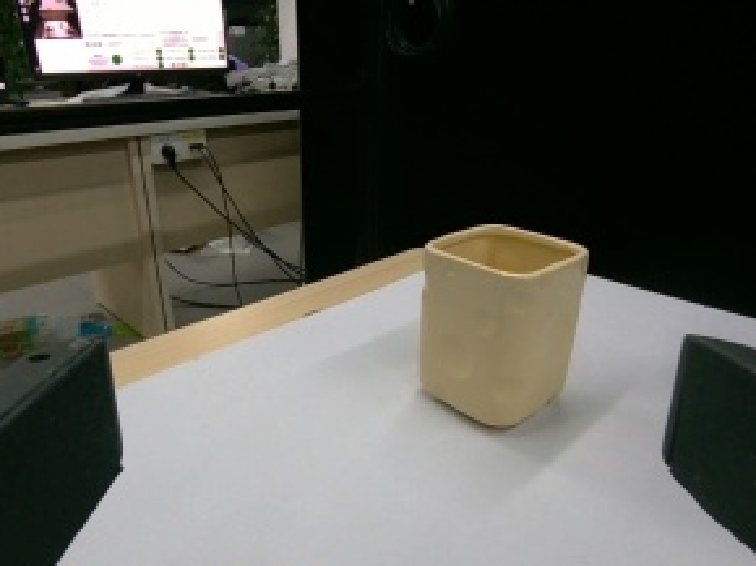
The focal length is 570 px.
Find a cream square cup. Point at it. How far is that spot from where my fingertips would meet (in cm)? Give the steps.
Where the fingertips would meet: pixel (394, 350), depth ~ 11.4 cm
Cream square cup: pixel (475, 314), depth ~ 34.0 cm
Forward = object depth - fingertip depth = 34.0 - 11.4 = 22.6 cm
Right of the fingertips ~ 6.8 cm
Down from the fingertips ~ -0.7 cm
Distance = sqrt(forward**2 + right**2 + down**2) = sqrt(22.6**2 + 6.8**2 + (-0.7)**2) = 23.6 cm
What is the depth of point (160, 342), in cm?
52.3
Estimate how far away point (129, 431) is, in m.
0.368
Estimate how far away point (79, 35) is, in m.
1.628
